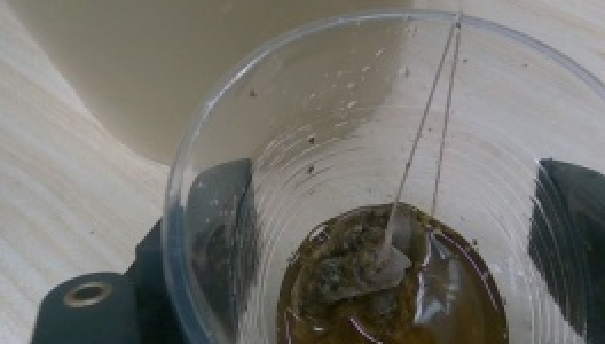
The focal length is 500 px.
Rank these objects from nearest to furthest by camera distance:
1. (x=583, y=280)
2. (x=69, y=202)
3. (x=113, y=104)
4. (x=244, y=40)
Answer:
(x=583, y=280) → (x=244, y=40) → (x=113, y=104) → (x=69, y=202)

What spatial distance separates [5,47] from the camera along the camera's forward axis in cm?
22.0

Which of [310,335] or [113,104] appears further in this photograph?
[113,104]

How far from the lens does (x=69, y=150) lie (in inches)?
7.48

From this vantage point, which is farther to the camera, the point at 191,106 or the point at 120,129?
the point at 120,129

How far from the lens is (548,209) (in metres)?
0.10

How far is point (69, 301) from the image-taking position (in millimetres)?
68

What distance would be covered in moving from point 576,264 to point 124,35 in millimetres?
112

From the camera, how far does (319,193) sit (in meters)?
0.14

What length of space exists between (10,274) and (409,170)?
12.8cm

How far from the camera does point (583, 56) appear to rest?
0.20 meters

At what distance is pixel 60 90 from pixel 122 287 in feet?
0.52

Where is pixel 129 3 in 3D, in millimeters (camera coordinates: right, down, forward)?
(-38, -37, 113)

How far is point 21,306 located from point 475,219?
0.14m

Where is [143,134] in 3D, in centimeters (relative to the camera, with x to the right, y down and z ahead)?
(-5.2, -1.3, 16.9)

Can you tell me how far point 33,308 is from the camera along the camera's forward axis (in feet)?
0.52

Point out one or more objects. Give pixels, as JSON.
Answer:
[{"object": "soaked tea bag", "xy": [370, 269]}]

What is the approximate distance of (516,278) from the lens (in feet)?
0.40
